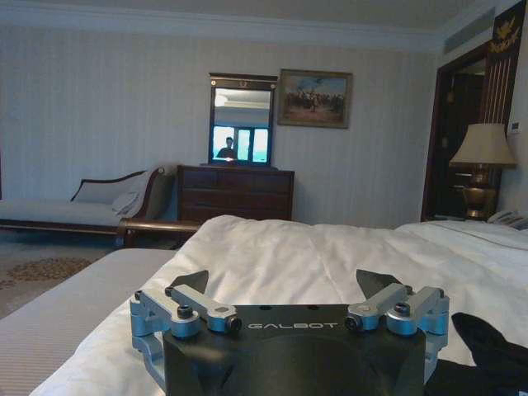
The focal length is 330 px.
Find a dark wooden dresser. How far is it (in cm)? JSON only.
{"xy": [211, 191], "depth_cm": 321.5}
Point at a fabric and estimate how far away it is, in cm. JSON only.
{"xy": [270, 261], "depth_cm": 100.2}
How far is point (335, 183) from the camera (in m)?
3.738
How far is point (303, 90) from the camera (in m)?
3.607
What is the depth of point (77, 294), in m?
1.114
